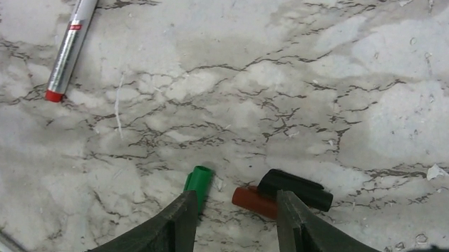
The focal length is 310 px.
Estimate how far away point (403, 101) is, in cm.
16.2
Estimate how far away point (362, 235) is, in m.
0.176
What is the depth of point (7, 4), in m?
0.213
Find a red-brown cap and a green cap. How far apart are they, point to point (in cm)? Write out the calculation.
Red-brown cap: pixel (252, 199), depth: about 17.9 cm
Green cap: pixel (198, 182), depth: about 18.6 cm
Difference in the image plane: about 3.4 cm
Depth difference = 18.6 - 17.9 = 0.7 cm
Total distance = sqrt(difference in the image plane^2 + depth difference^2) = sqrt(3.4^2 + 0.7^2) = 3.5 cm
